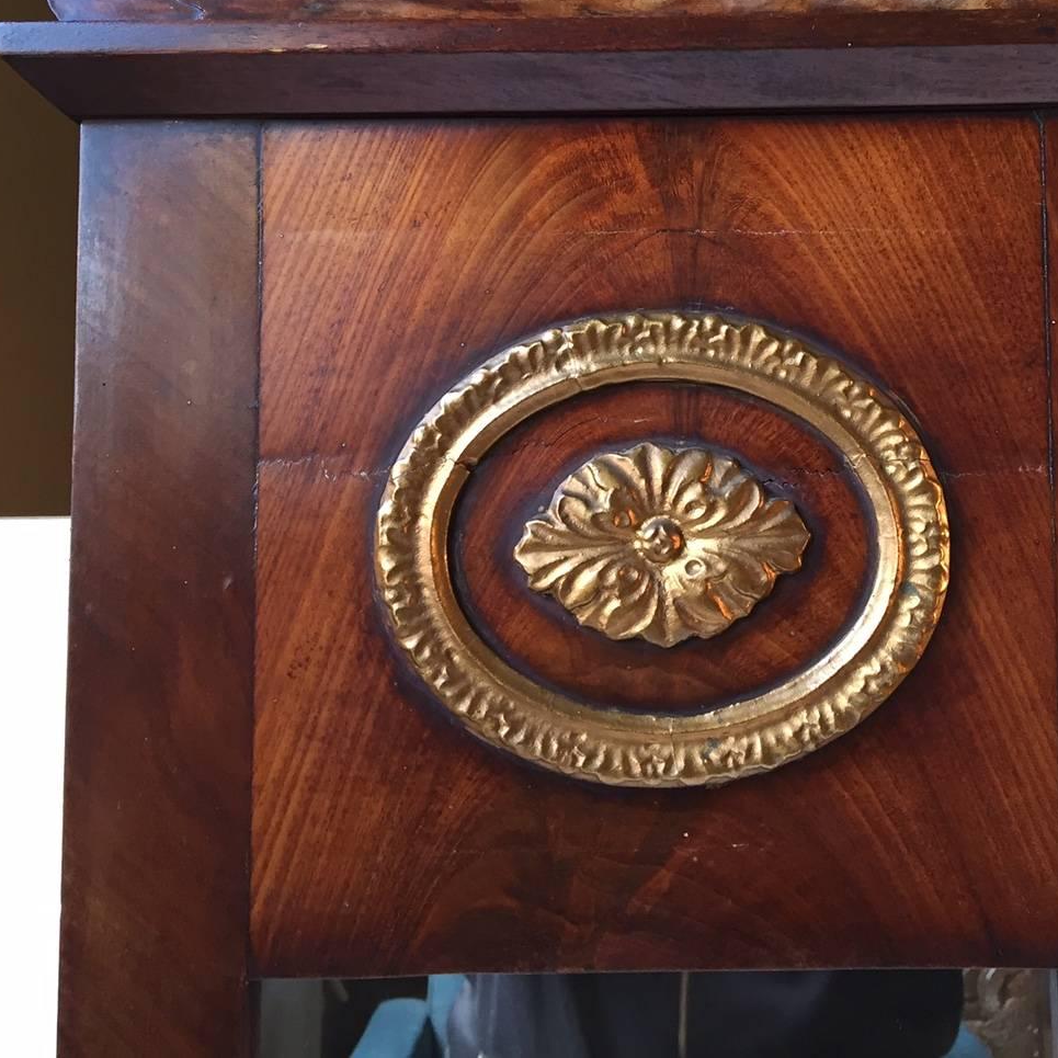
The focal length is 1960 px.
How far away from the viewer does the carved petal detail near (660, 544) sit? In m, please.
0.618
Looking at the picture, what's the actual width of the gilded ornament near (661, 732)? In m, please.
0.180
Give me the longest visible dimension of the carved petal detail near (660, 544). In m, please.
0.093
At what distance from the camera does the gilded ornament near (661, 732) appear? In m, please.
0.616
